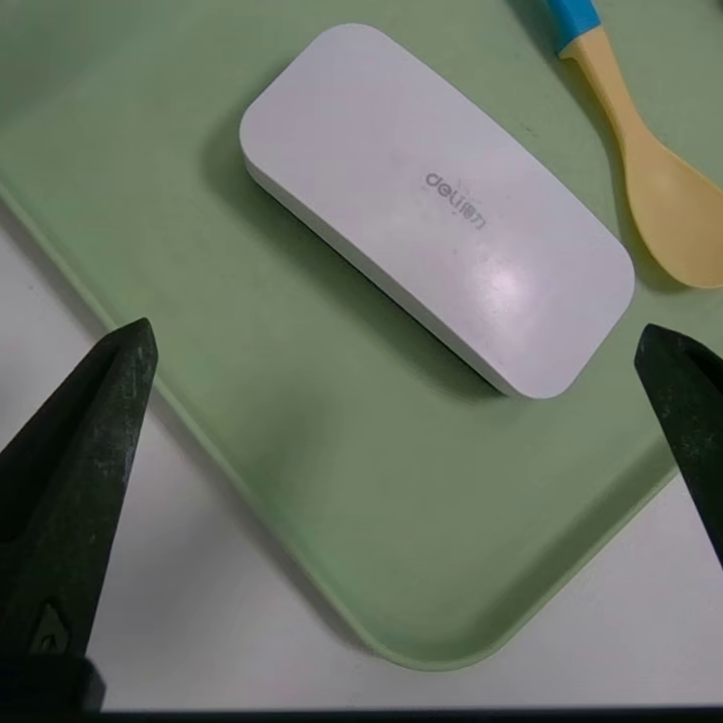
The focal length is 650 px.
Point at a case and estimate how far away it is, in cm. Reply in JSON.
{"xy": [436, 201], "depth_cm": 19.0}
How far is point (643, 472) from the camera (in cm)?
22.5
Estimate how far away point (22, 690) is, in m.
0.06
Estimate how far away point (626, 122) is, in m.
0.23
